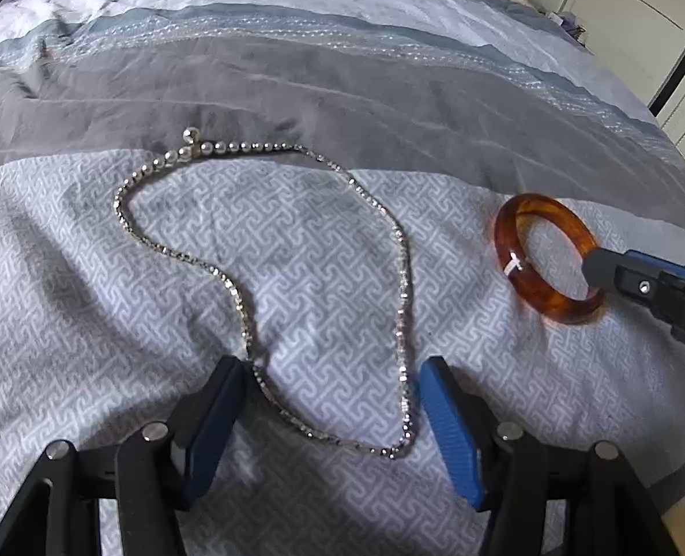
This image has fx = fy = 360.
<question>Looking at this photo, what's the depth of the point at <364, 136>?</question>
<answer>approximately 6.8 inches</answer>
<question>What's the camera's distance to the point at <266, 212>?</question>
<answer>approximately 5.3 inches</answer>
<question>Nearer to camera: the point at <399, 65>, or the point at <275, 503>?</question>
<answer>the point at <275, 503></answer>
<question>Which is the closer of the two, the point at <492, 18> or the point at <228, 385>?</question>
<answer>the point at <228, 385></answer>
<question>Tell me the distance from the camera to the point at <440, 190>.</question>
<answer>approximately 6.5 inches</answer>
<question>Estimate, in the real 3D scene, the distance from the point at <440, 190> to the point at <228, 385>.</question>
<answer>approximately 5.1 inches</answer>
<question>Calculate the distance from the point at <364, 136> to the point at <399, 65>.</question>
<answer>approximately 4.5 inches</answer>
